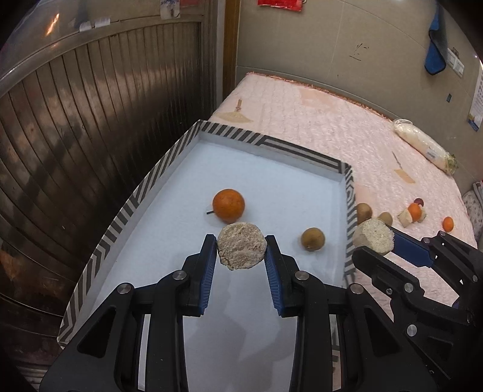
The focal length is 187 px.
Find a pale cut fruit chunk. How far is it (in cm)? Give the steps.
Location: (241, 249)
Opposite edges: (217, 247), (266, 243)
Size in pixels = √((266 - 217)² + (247 - 243)²) = 49 px
True size ≈ 2.9 cm
Depth = focal length × true size / size in pixels = 187 × 2.9 / 49 = 11.1 cm
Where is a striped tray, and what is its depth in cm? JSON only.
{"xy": [271, 144], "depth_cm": 24.0}
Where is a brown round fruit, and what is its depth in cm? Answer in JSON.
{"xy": [313, 238], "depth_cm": 16.7}
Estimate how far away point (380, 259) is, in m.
0.087
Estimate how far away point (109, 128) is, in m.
0.240
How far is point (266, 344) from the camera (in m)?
0.125
